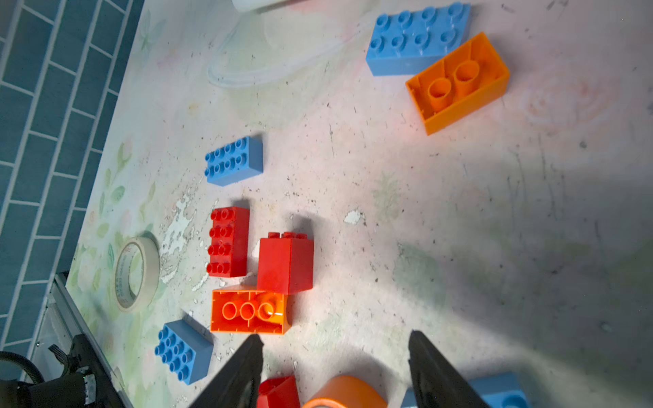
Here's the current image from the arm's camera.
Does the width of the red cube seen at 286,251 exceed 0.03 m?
yes
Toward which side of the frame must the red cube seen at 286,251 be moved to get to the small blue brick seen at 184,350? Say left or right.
left
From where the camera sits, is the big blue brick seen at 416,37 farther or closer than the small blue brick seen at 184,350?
closer
